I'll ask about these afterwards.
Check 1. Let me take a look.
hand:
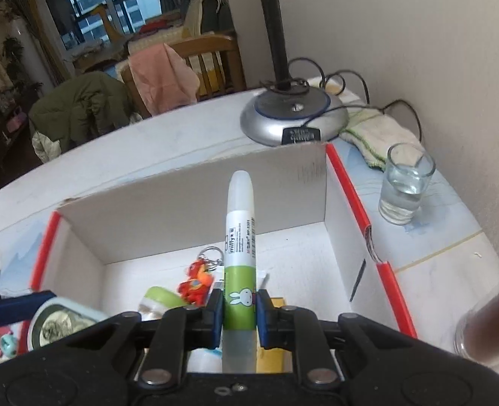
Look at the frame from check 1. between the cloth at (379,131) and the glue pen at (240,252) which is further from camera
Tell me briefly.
The cloth, I'd say.

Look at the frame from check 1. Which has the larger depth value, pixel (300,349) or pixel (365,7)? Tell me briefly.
Pixel (365,7), I'd say.

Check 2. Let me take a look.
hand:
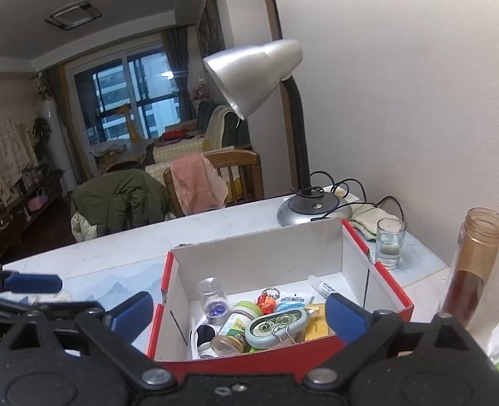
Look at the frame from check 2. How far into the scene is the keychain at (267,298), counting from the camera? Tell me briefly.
42.5 centimeters, roughly.

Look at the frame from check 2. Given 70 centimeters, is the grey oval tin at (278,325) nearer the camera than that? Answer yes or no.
Yes.

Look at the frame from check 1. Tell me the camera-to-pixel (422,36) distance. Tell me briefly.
It's 32.8 centimeters away.

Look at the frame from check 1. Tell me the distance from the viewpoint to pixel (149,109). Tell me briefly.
About 103.3 centimeters.

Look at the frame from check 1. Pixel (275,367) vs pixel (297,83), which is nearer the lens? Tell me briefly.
I'd say pixel (275,367).

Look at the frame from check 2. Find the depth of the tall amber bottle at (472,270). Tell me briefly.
25.5 centimeters, roughly.

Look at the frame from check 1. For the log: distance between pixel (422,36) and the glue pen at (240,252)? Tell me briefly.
45.1 centimeters

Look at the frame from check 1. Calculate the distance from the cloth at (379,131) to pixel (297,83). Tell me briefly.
Around 17.0 centimeters.

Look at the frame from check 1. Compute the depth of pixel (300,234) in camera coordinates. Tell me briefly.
It's about 30.4 centimeters away.

